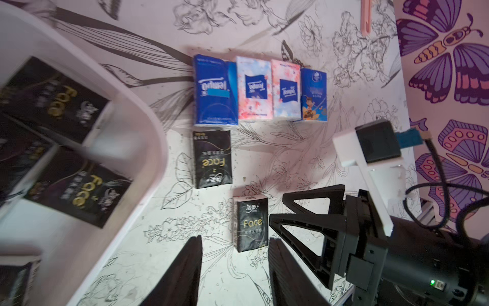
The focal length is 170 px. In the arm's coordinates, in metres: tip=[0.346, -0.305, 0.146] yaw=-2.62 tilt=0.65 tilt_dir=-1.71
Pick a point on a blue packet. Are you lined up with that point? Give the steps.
Blue packet: pixel (216, 79)
Going straight down, the gripper lands at: (191, 197)
Gap right in the image ≈ 0.021 m
Gap up in the image ≈ 0.129 m
Image right, in the arm's axes = (cos(yaw), sin(yaw)) = (cos(-2.62), sin(-2.62)) = (-0.867, -0.498)
Image up, in the arm's axes = (-sin(yaw), cos(yaw)) = (0.498, -0.867)
Move = gap right × image right + gap up × image up = 0.021 × (-0.867, -0.498) + 0.129 × (0.498, -0.867) = (0.046, -0.122) m
Target = tip + move = (0.346, -0.305) + (0.046, -0.122) = (0.392, -0.427) m
Length of the move = √(0.046² + (-0.122)²) = 0.130 m
Lined up (within 0.02 m)? 0.130 ≥ 0.02, so no
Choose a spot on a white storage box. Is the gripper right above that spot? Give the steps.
White storage box: pixel (75, 246)
Going straight down, the gripper lands at: (191, 197)
Gap right in the image ≈ -0.110 m
Gap up in the image ≈ -0.035 m
Image right, in the arm's axes = (cos(yaw), sin(yaw)) = (cos(-2.62), sin(-2.62)) = (-0.867, -0.498)
Image up, in the arm's axes = (-sin(yaw), cos(yaw)) = (0.498, -0.867)
Move = gap right × image right + gap up × image up = -0.110 × (-0.867, -0.498) + (-0.035) × (0.498, -0.867) = (0.078, 0.085) m
Target = tip + move = (0.346, -0.305) + (0.078, 0.085) = (0.424, -0.220) m
Length of the move = √(0.078² + 0.085²) = 0.115 m
Lined up (within 0.02 m)? 0.115 ≥ 0.02, so no
